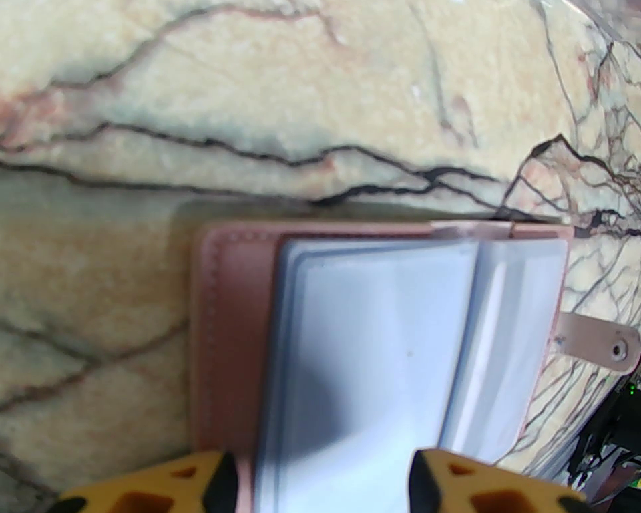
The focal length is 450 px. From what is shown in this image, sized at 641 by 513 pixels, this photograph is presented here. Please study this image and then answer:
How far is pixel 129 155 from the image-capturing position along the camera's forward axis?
0.07 metres

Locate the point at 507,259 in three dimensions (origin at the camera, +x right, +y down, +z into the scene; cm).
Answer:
(5.7, 0.1, 12.8)

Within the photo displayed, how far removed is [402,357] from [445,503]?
0.05m

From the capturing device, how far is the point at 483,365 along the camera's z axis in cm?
13.4

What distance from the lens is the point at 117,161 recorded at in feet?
0.23

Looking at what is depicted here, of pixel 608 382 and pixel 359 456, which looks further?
pixel 608 382

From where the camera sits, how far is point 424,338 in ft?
0.37

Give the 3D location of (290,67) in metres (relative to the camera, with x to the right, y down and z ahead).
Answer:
(-0.006, -0.038, 0.084)

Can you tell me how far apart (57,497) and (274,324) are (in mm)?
63

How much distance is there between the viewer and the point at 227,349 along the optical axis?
0.09 m

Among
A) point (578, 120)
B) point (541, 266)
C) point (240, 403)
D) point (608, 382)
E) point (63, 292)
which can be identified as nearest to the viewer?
point (63, 292)

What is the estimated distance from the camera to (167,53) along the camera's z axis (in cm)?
6.9

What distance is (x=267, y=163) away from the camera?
0.281 feet

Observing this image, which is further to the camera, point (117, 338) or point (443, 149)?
point (443, 149)

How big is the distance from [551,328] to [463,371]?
0.222 ft

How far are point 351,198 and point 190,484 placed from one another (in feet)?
0.23

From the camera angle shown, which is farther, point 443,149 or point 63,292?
point 443,149

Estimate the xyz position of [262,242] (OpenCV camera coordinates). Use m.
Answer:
(-0.011, -0.003, 0.085)

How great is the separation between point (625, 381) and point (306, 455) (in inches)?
16.28

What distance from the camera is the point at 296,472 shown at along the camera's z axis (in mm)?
97

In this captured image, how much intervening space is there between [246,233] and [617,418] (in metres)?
0.42

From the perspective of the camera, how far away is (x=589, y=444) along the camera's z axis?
12.02 inches

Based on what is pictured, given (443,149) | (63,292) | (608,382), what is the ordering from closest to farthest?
(63,292) → (443,149) → (608,382)
